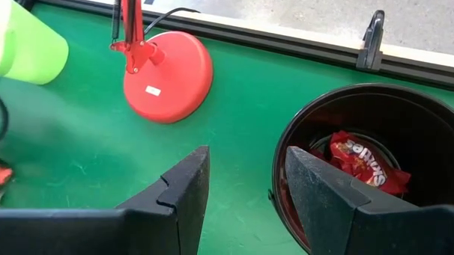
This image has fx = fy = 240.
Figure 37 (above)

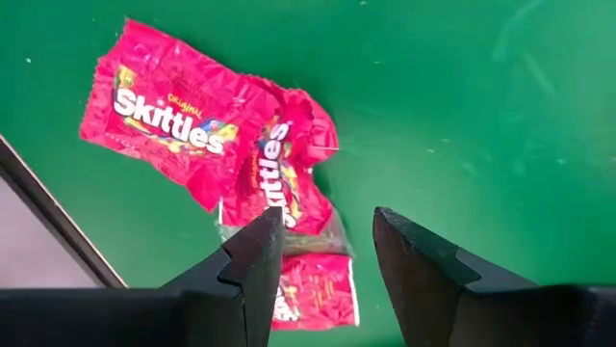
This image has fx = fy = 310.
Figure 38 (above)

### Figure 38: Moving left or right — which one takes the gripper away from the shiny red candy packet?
Right

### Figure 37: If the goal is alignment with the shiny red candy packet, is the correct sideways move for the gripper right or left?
Right

